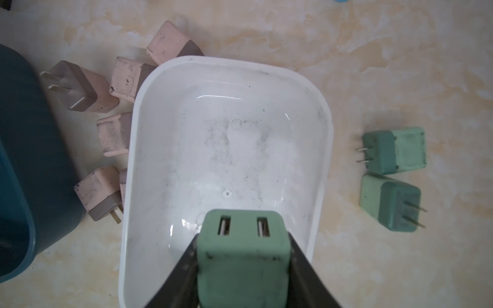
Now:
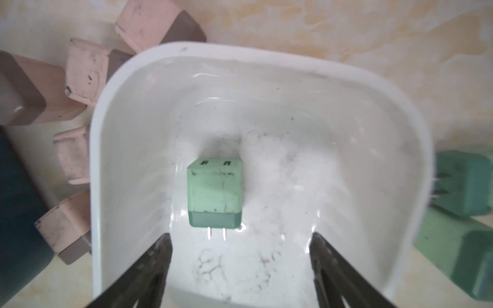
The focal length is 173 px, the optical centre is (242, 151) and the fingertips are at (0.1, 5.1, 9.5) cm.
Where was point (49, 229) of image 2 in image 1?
[84, 191]
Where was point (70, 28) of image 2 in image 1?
[113, 51]
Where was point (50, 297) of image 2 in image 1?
[71, 262]
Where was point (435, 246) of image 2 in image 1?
[369, 200]
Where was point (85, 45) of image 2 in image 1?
[126, 60]
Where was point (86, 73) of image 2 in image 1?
[125, 77]
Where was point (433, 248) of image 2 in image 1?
[369, 203]
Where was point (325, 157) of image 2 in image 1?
[288, 137]
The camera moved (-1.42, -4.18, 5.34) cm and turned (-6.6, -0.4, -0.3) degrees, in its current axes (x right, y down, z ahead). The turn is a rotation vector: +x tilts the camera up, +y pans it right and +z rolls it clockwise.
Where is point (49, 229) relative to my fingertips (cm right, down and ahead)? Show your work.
Same point in image 1: (84, 191)
Lens distortion: small
Without the rotation = (84, 191) rotated by (6.6, 0.4, 0.3) degrees = (89, 169)
Disparity in y = 169 - 229 = -60 px
Pixels from centre = 169 - 151 = 18 px
Depth = (focal length * move down - pixels from centre * move ahead) / disparity = (173 * (-4.18) - 18 * 5.34) / (-60) = (-723.14 - 96.12) / (-60) = -819.26 / (-60) = 13.7 cm
Right of the camera ~ -15.4 cm
Down from the camera ~ 5.8 cm
Offset = (right, down, depth) - fingertips = (-15.4, 5.8, 13.7) - (0.1, 5.1, 9.5) = (-15.5, 0.7, 4.2) cm
Would closing now pinch that exact spot? no
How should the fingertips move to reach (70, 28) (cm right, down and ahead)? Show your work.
Same point in image 1: (113, 51)
Lens distortion: small
Without the rotation = (113, 51) rotated by (6.6, 0.4, 0.3) degrees = (105, 22)
Disparity in x = 105 - 70 = 35 px
Pixels from centre = 105 - 242 = -137 px
Depth = (focal length * move right - pixels from centre * move ahead) / disparity = (173 * (-1.42) - (-137) * 5.34) / 35 = (-245.66 - (-731.58)) / 35 = 485.92 / 35 = 13.9 cm
Right of the camera ~ -13.9 cm
Down from the camera ~ -9.3 cm
Offset = (right, down, depth) - fingertips = (-13.9, -9.3, 13.9) - (0.1, 5.1, 9.5) = (-14.0, -14.4, 4.4) cm
Would closing now pinch that exact spot? no
